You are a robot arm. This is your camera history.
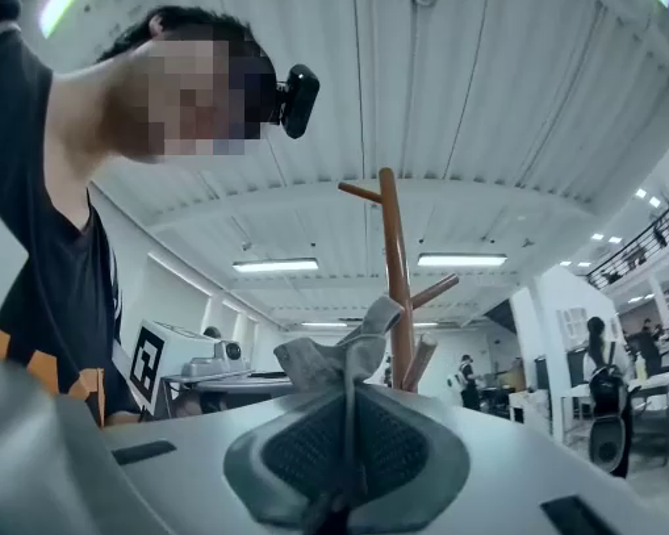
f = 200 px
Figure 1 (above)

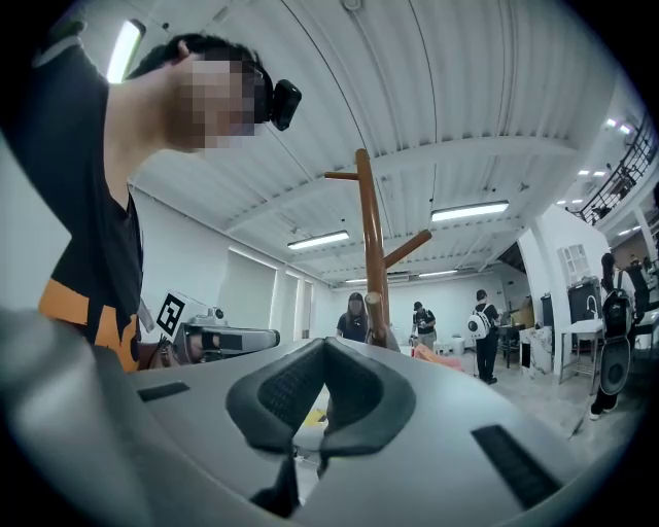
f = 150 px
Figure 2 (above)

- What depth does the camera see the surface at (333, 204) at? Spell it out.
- two hundred twenty-eight centimetres
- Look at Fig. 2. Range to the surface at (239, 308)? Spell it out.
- two hundred ninety-seven centimetres
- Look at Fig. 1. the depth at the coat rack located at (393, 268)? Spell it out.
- twenty-nine centimetres
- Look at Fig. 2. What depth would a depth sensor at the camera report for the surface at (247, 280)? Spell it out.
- three hundred twenty-three centimetres
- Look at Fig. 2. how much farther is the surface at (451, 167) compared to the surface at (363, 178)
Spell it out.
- one hundred fifteen centimetres
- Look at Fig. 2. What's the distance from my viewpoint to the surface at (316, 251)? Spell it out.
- three hundred eighty-nine centimetres
